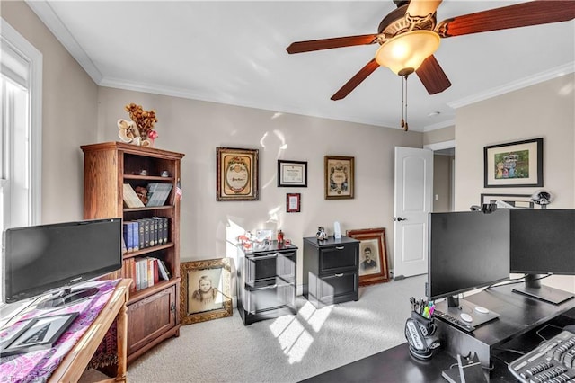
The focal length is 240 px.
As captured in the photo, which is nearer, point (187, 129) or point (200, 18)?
point (200, 18)

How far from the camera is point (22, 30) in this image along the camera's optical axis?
1.33 metres

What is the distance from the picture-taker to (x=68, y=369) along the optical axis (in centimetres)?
87

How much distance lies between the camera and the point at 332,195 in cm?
351

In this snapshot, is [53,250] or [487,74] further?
[487,74]

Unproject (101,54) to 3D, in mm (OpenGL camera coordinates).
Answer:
(-1548, 1138, -1958)

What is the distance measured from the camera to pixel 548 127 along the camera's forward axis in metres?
2.29

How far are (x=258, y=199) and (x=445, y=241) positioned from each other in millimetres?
2294

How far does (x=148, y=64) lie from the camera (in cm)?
213

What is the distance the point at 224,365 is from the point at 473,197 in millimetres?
3255

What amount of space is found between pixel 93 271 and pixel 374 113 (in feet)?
11.8

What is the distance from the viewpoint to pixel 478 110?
9.37 ft

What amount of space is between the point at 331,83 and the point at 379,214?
7.57 ft

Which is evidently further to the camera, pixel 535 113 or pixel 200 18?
pixel 535 113

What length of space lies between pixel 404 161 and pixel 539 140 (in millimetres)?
1642

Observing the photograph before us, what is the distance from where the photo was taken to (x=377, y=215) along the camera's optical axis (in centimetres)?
385

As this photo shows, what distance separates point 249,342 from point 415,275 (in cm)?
305

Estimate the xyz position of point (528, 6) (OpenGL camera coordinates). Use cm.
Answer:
(101, 77, -98)

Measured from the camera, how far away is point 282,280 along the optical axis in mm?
2732

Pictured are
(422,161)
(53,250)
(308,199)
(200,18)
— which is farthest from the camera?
(422,161)

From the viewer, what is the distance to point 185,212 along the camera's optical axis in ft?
8.86

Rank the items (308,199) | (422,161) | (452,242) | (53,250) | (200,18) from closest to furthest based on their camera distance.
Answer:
1. (452,242)
2. (53,250)
3. (200,18)
4. (308,199)
5. (422,161)

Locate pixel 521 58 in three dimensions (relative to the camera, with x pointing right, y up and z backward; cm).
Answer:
(204, 116, -206)
